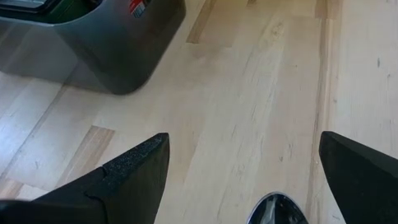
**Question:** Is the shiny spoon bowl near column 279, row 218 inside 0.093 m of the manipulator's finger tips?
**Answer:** yes

